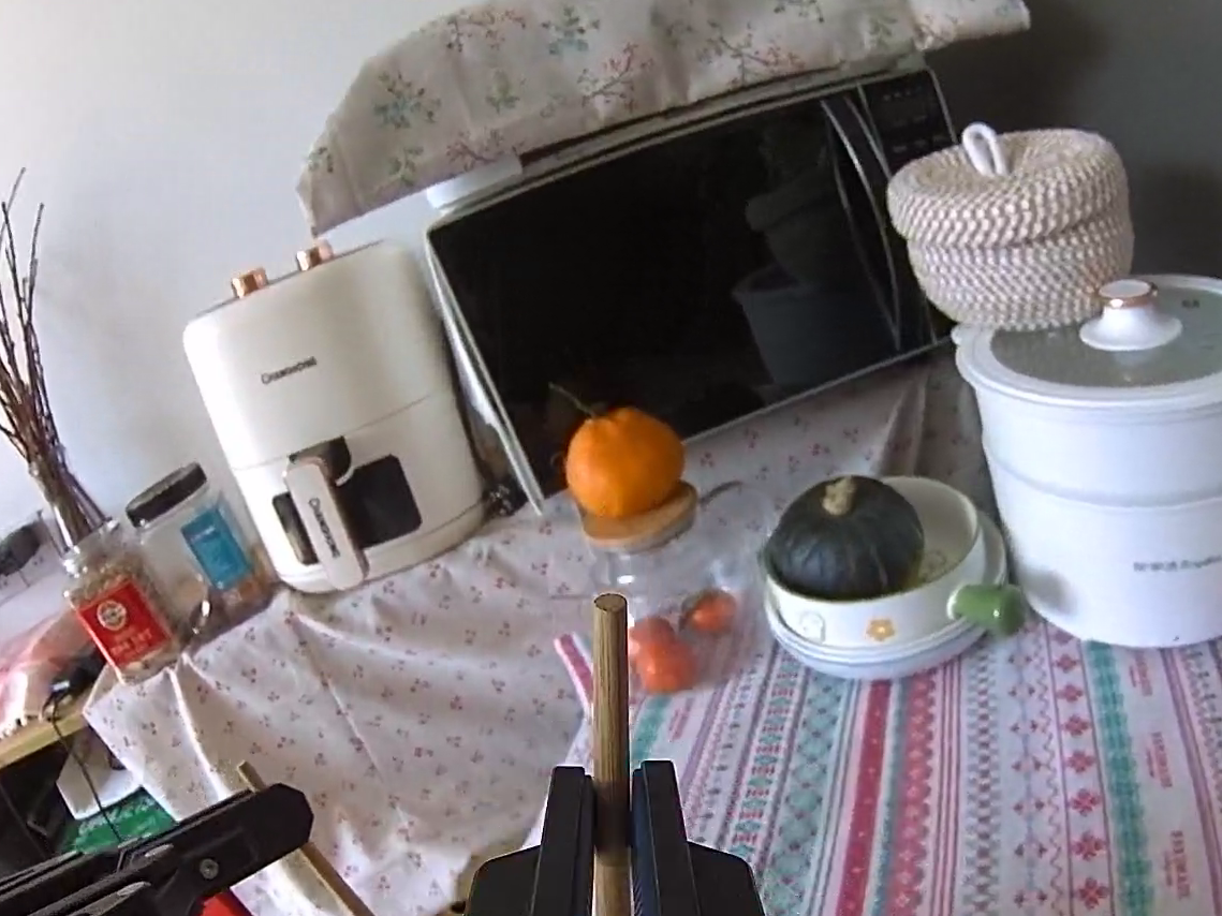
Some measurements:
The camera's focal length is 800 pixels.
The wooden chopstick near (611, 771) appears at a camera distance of 5.0 inches.
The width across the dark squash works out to 4.0 inches.
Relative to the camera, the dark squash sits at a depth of 19.0 inches.
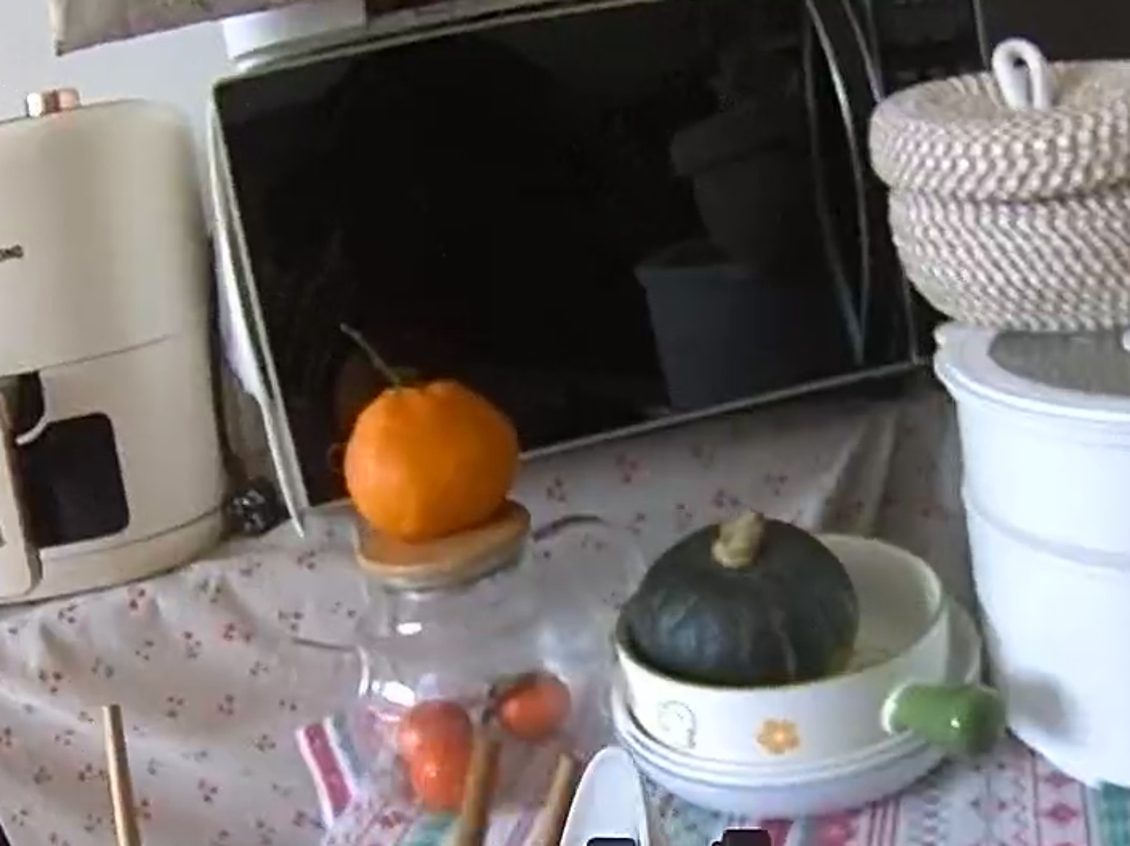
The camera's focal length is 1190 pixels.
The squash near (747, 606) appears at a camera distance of 19.8 inches.
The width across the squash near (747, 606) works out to 4.0 inches.
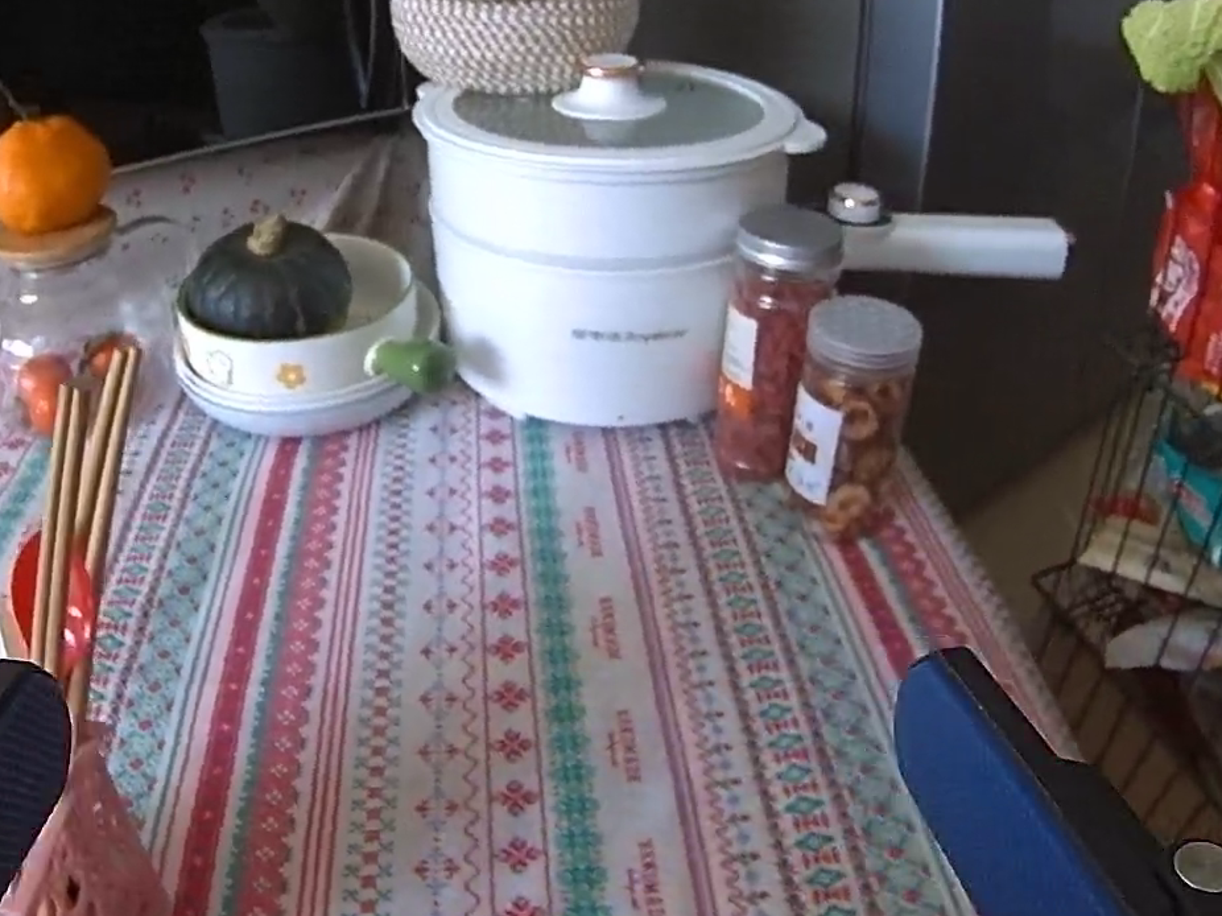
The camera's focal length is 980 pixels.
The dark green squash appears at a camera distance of 22.4 inches.
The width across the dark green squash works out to 4.0 inches.
